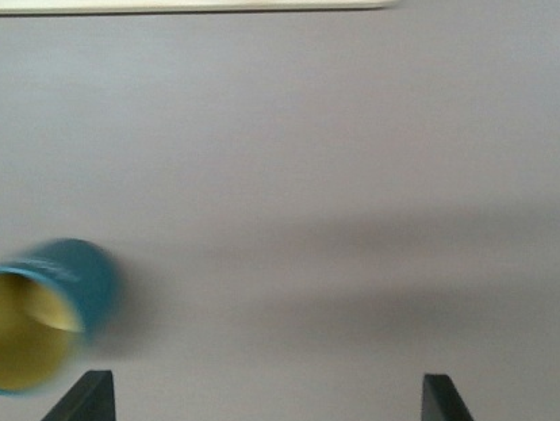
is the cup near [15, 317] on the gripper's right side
no

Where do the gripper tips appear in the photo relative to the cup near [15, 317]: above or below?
below

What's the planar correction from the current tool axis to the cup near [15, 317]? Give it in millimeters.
199 left, 53 down

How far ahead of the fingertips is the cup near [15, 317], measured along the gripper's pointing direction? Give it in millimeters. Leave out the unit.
208

